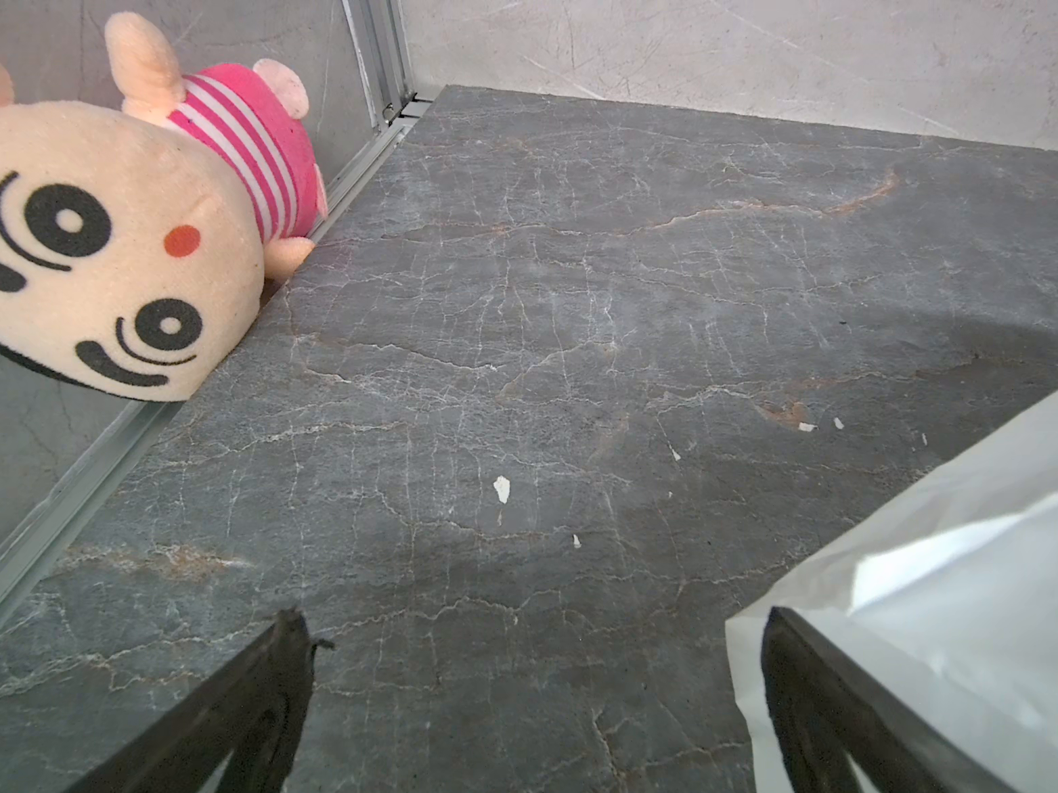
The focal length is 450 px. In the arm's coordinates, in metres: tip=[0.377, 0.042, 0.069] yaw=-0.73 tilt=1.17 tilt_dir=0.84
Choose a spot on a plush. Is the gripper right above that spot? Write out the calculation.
Plush: at (93, 232)
Where the gripper would land: (540, 693)
Gap right in the picture ≈ -0.161 m
Gap up in the picture ≈ 0.124 m
Picture right, in the arm's axes = (cos(yaw), sin(yaw)) = (cos(-0.73), sin(-0.73)) = (0.745, -0.667)
Picture up, in the arm's axes = (-sin(yaw), cos(yaw)) = (0.667, 0.745)
Move = gap right × picture right + gap up × picture up = -0.161 × (0.745, -0.667) + 0.124 × (0.667, 0.745) = (-0.037, 0.200) m
Goal = tip + move = (0.377, 0.042) + (-0.037, 0.200) = (0.340, 0.242) m
Distance to move = √((-0.037)² + 0.200²) = 0.203 m
Lined up (within 0.02 m)? 0.203 ≥ 0.02, so no
